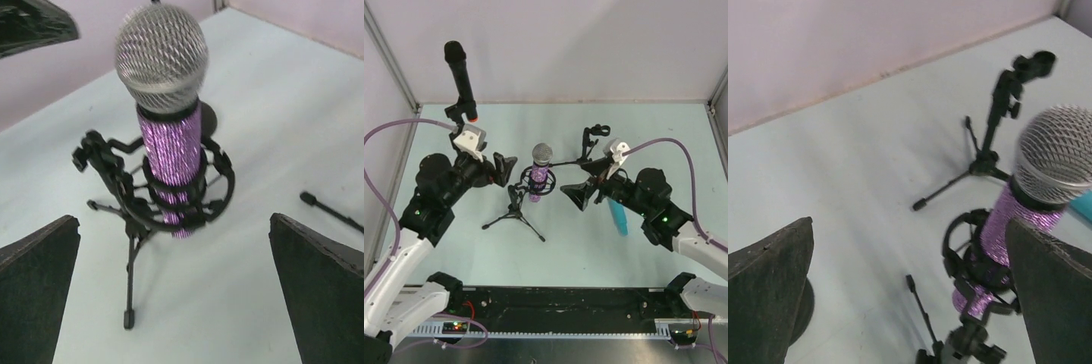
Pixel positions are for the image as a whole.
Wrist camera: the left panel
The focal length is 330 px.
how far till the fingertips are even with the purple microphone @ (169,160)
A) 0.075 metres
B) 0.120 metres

A

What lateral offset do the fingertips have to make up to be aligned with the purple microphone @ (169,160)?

0.003 metres to the left

